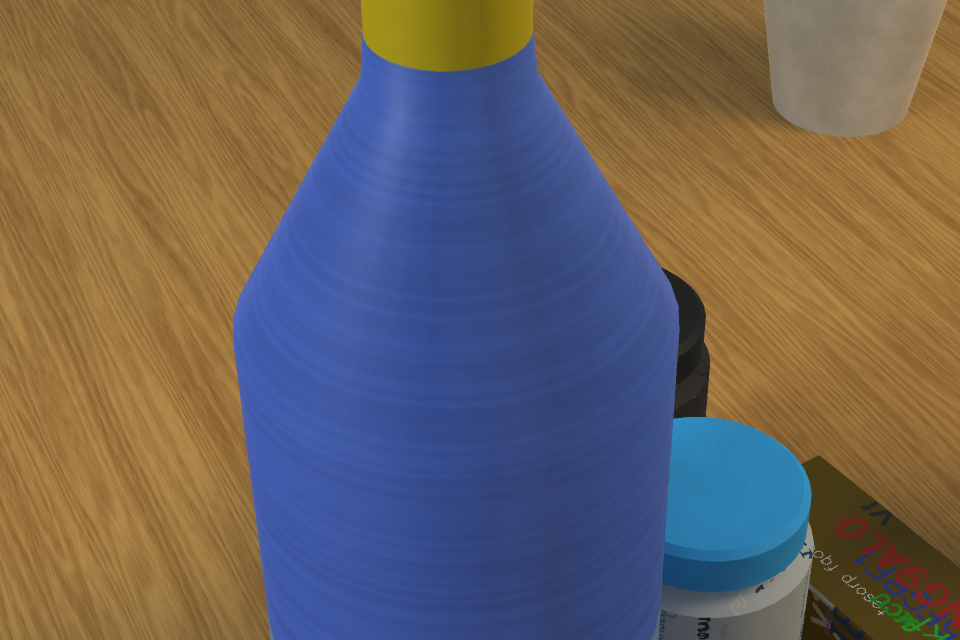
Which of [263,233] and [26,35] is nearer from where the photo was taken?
[263,233]

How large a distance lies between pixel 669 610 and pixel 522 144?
0.185 meters

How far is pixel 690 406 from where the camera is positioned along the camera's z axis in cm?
54.5

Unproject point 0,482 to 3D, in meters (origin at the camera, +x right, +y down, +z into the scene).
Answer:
(-0.178, 0.060, 0.653)

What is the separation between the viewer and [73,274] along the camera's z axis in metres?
0.757

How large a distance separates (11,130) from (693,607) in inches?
20.30

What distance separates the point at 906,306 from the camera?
0.730 m

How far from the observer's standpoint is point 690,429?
0.480m

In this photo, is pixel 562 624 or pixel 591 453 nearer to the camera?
pixel 591 453

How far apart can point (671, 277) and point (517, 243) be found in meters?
0.257

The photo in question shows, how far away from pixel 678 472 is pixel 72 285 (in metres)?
0.367

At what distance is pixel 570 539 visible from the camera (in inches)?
13.11

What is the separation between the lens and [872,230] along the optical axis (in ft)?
2.540

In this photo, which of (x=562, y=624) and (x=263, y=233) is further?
(x=263, y=233)

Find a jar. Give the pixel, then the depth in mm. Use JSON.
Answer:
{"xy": [734, 535], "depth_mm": 447}

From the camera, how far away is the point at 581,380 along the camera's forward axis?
1.042 ft

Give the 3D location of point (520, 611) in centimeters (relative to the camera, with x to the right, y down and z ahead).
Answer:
(0.8, 5.6, 33.9)

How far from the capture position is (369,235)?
12.22 inches
